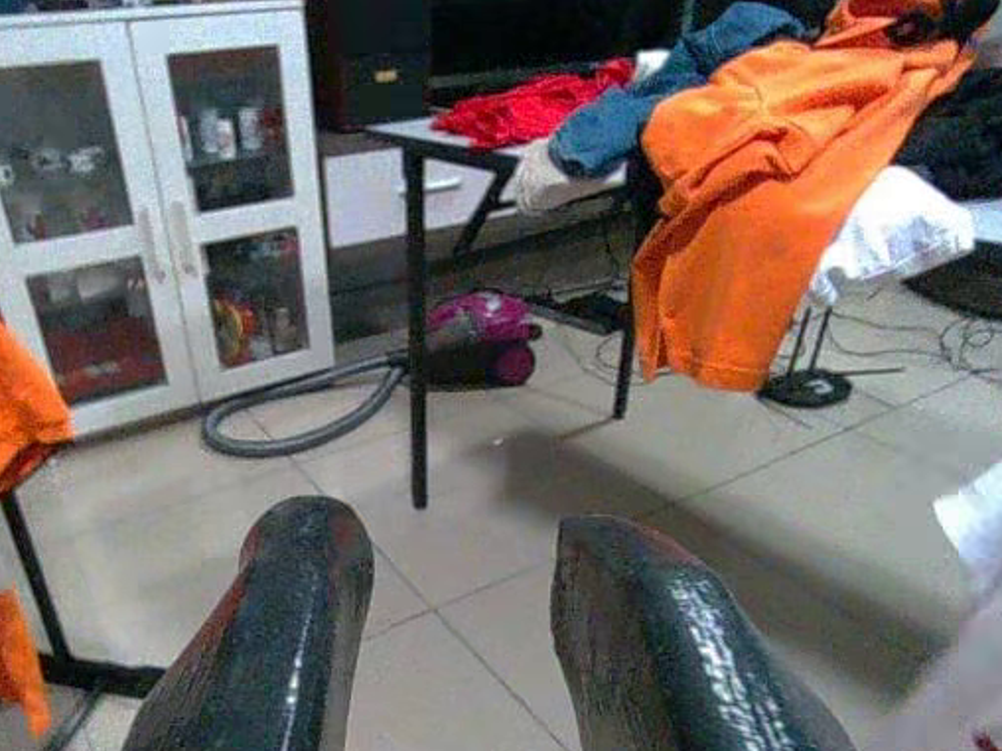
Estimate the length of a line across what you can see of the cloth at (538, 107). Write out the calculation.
True size ≈ 24.4 cm
Opposite edges: (453, 132), (625, 83)
Apparent size = sqrt((625 - 453)^2 + (132 - 83)^2) = 179 px
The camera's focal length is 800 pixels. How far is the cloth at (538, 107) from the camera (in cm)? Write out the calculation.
Depth = focal length * true size / apparent size = 800 * 24.4 / 179 = 109.1 cm
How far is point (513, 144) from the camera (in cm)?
101.4
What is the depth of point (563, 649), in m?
0.087
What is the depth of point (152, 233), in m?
1.601
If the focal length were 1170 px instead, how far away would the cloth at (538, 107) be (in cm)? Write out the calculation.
Depth = focal length * true size / apparent size = 1170 * 24.4 / 179 = 159.5 cm
